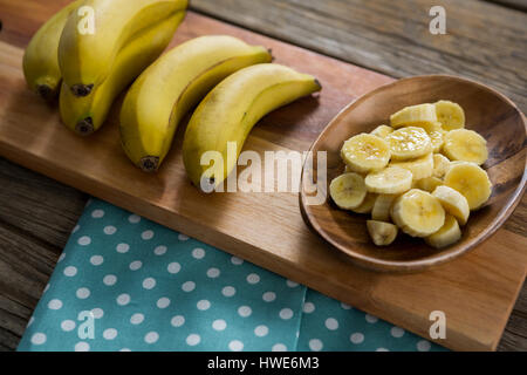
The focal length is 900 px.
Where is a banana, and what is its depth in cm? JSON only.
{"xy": [177, 93], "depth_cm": 63.5}
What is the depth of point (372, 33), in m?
0.739
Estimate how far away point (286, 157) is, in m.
0.639
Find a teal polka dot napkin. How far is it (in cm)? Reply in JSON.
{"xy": [186, 298], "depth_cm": 58.3}
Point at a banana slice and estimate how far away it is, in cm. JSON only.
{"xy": [418, 213], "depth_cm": 55.7}
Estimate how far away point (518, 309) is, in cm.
57.7
